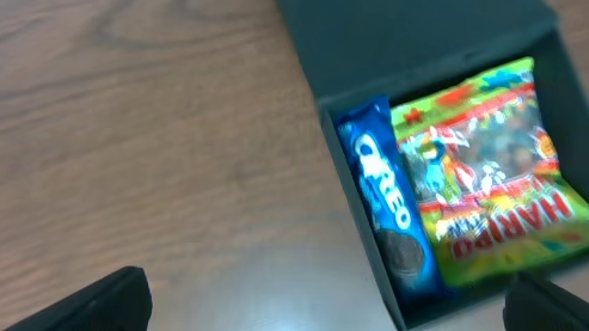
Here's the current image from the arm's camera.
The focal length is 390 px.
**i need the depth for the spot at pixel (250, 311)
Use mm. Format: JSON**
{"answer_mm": 367}

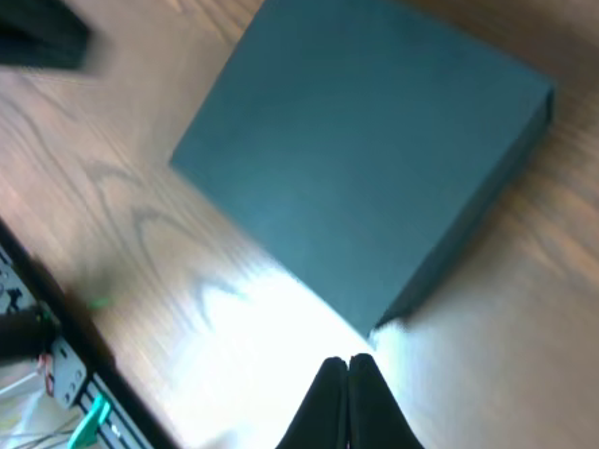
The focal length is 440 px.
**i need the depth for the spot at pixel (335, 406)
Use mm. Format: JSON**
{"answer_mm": 72}

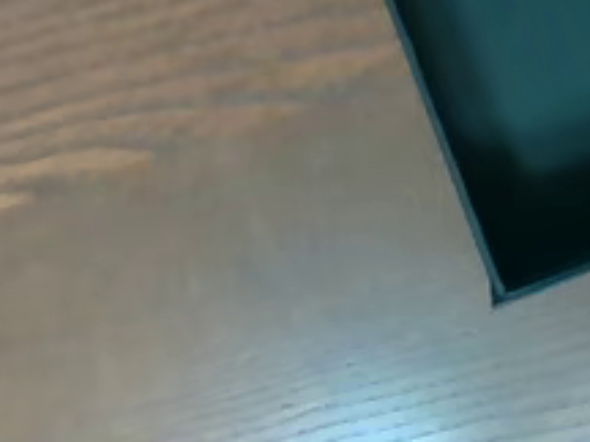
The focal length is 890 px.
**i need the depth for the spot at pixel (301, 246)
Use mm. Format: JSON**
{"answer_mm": 408}

